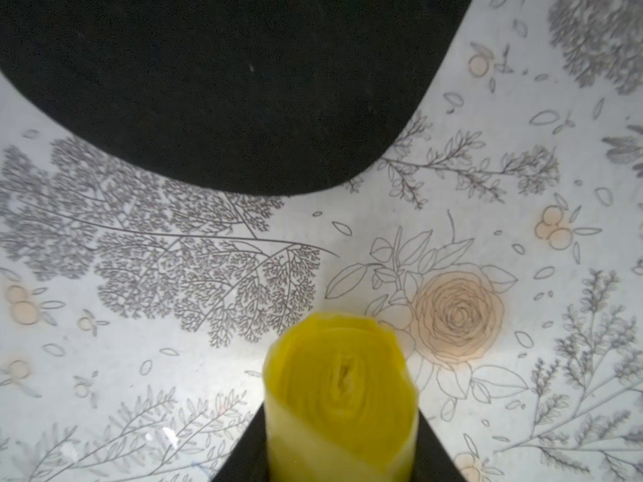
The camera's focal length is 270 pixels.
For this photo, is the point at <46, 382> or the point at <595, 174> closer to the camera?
point at <595, 174>
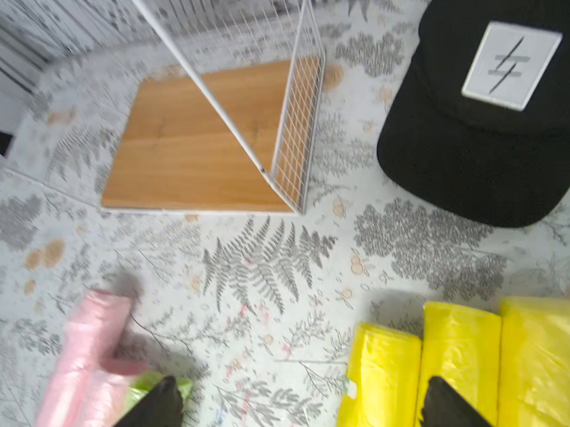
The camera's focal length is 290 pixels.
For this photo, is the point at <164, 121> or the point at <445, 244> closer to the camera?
point at <445, 244>
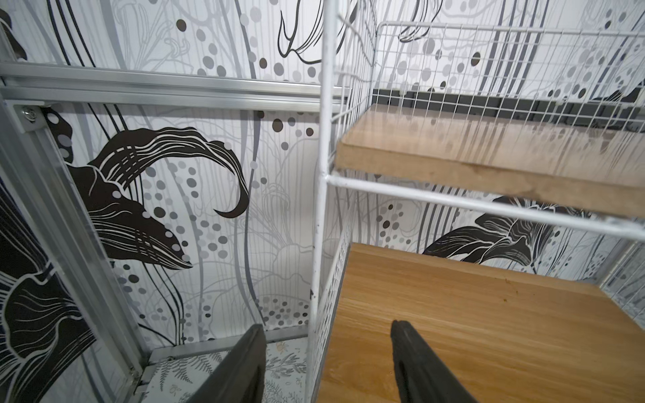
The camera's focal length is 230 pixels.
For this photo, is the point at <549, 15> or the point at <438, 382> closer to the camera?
point at <438, 382>
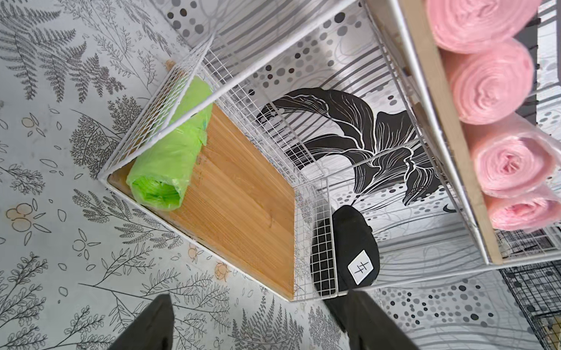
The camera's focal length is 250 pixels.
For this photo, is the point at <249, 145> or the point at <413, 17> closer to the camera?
point at <413, 17>
